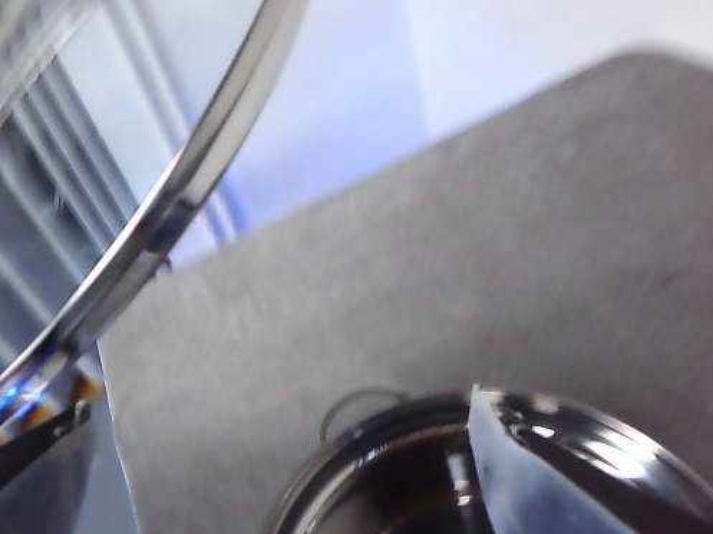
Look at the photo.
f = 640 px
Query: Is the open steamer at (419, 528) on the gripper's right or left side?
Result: right
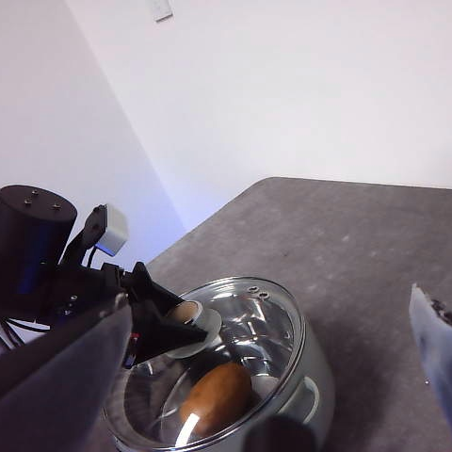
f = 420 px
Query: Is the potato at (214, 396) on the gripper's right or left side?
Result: left
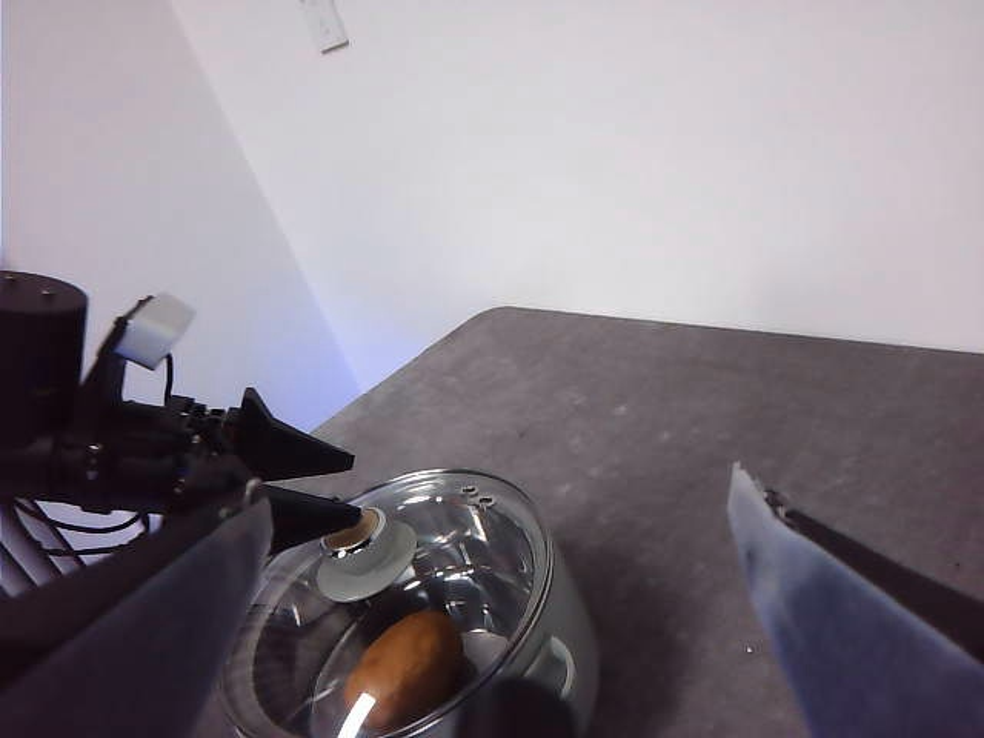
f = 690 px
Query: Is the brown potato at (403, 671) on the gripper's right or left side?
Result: left
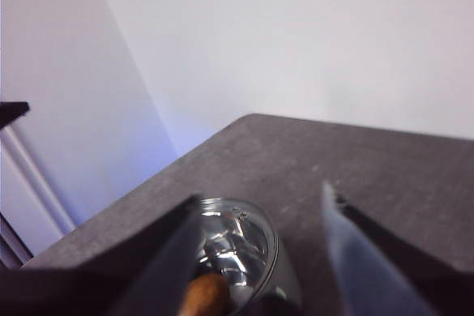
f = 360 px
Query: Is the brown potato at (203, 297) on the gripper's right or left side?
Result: left
